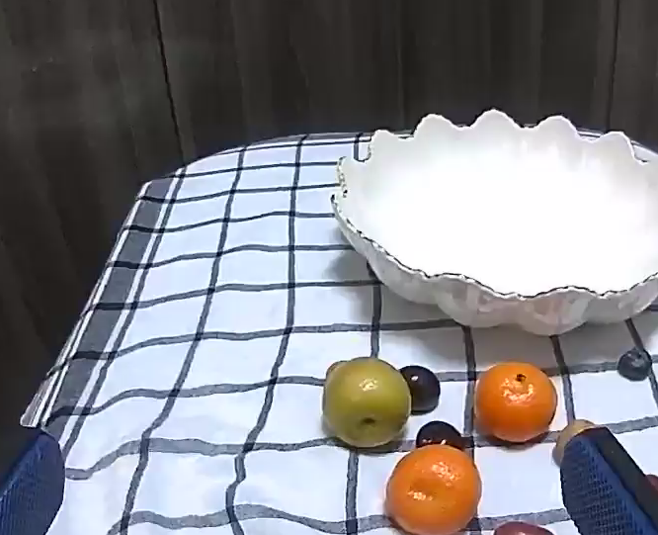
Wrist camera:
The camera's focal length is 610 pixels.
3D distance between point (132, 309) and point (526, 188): 13.9 in.
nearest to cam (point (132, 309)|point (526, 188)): Point (132, 309).
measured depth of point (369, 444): 12.4 in.
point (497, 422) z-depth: 12.1 in.
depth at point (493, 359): 14.8 in.
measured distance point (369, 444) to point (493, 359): 4.4 in.
